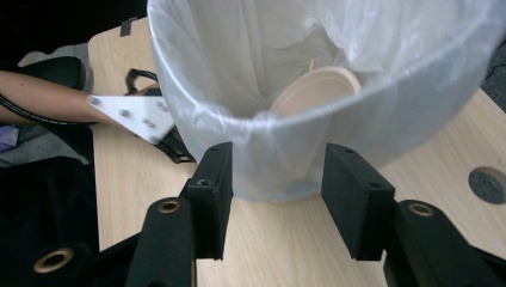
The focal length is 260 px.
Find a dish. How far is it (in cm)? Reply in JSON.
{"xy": [316, 90], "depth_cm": 33.0}
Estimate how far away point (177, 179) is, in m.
0.387
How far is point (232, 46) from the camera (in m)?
0.278
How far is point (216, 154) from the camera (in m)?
0.092
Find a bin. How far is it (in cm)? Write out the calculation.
Location: (388, 120)
Endpoints: (166, 101), (467, 101)
Apparent span = 467 - 166 = 301 px
True span ≈ 18.1 cm
Depth = focal length · true span / apparent span = 260 · 18.1 / 301 = 15.6 cm
